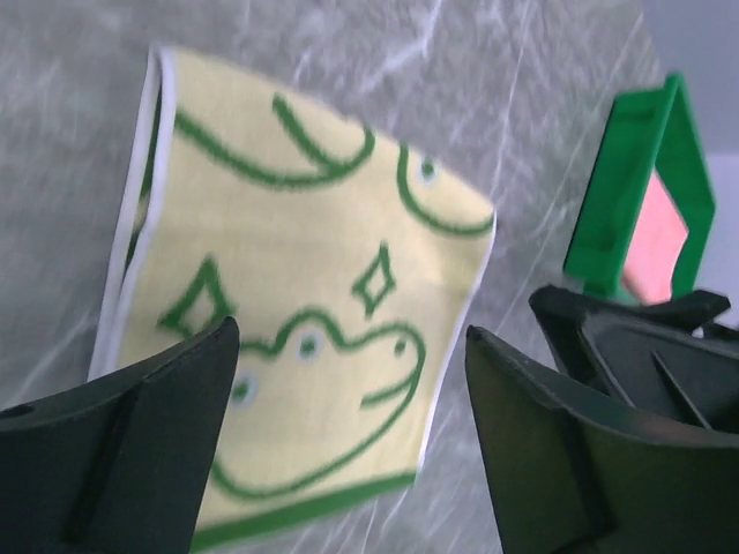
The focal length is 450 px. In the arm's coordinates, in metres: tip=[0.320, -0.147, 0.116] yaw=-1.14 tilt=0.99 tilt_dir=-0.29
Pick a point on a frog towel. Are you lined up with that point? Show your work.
Frog towel: at (273, 214)
Where the gripper would land if lowered vertically: (210, 286)
Gap right in the picture ≈ 0.035 m
Gap up in the picture ≈ 0.033 m
Picture right, in the arm's axes = (cos(yaw), sin(yaw)) = (cos(-1.14), sin(-1.14)) = (0.418, -0.909)
Picture up, in the arm's axes = (-sin(yaw), cos(yaw)) = (0.909, 0.418)
Move = gap right × picture right + gap up × picture up = 0.035 × (0.418, -0.909) + 0.033 × (0.909, 0.418) = (0.045, -0.018) m
New position = tip + move = (0.320, -0.147) + (0.045, -0.018) = (0.365, -0.165) m
Distance to move = √(0.045² + (-0.018)²) = 0.048 m
Lined up (within 0.02 m)? 0.048 ≥ 0.02, so no
